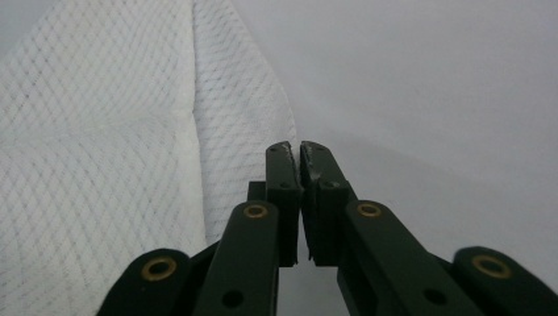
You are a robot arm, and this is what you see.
Input: How far does the camera sit from pixel (113, 82), in m?
Output: About 0.178 m.
Input: Depth to pixel (148, 119), please. In m, please.
Output: About 0.171 m.
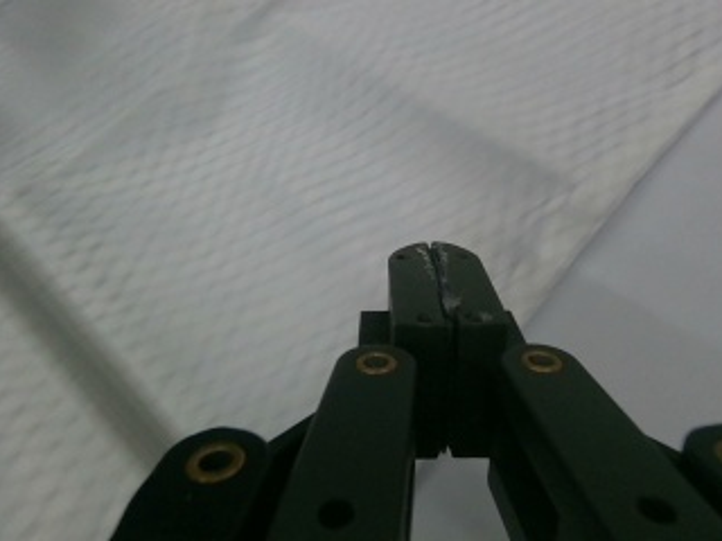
Input: How far does the camera sit from pixel (154, 75), in m?
Output: About 0.201 m.
Input: Depth to pixel (391, 122), please. In m, please.
Output: About 0.164 m.
